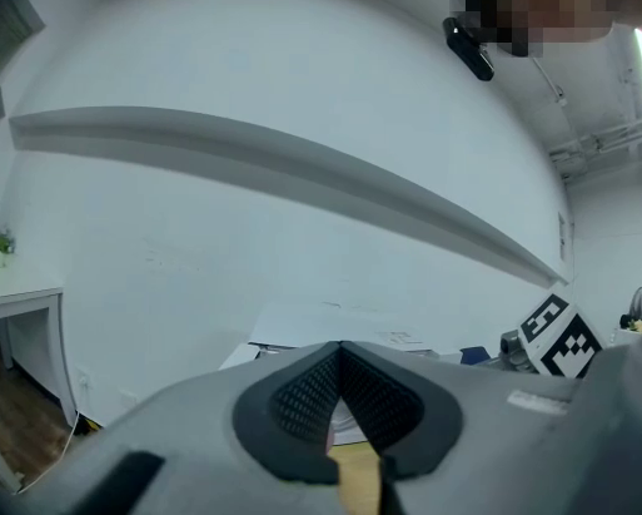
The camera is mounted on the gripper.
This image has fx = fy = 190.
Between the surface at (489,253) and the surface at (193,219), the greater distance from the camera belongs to the surface at (489,253).
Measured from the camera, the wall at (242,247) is 63.6cm away.
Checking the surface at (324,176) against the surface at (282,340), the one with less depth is the surface at (282,340).
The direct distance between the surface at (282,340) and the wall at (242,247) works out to 43.5cm.
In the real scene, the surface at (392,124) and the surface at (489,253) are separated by 101.1cm, point to point.
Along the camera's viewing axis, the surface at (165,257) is 57.0cm out.
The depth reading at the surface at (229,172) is 63.1cm.
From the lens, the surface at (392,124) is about 60.7cm away.
